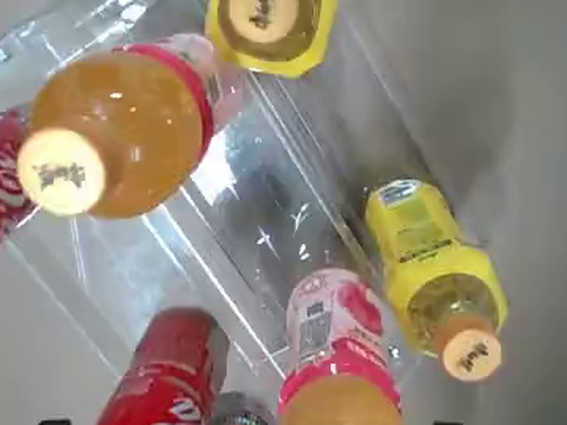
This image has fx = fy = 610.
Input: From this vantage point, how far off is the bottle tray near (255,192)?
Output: 50.0 cm.
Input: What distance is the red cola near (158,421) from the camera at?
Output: 26.7 cm.
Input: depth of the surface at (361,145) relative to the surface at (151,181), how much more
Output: 25.4 cm.
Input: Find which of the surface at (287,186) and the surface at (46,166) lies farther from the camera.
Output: The surface at (287,186).
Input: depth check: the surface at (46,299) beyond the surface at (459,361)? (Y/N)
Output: Y.
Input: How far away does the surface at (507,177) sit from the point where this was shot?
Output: 48.7 cm.
